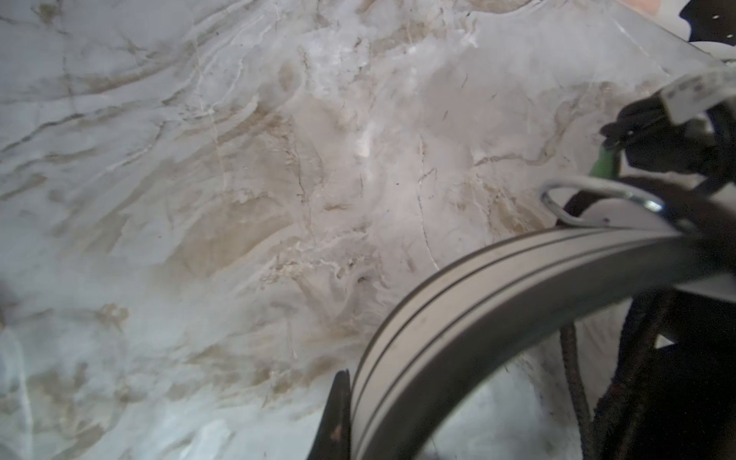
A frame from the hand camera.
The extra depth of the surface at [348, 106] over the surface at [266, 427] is 3 centimeters.
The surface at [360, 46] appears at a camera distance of 16 centimeters.
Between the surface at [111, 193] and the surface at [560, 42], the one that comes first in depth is the surface at [111, 193].
